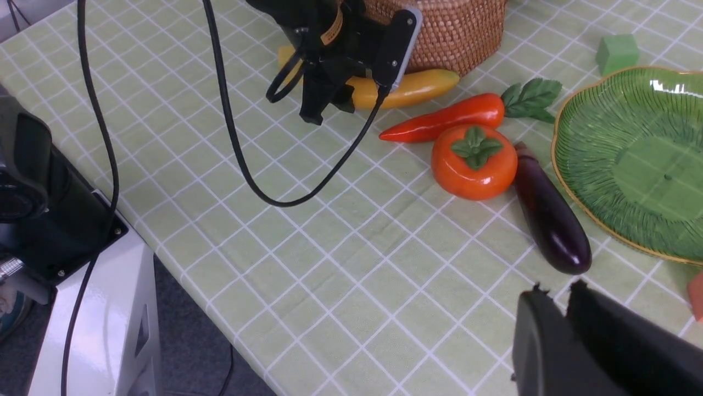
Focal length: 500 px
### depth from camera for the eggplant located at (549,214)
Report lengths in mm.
479

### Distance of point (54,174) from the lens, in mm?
477

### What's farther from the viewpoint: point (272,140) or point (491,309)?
point (272,140)

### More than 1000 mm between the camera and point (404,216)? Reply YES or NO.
NO

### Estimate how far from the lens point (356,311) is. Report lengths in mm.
486

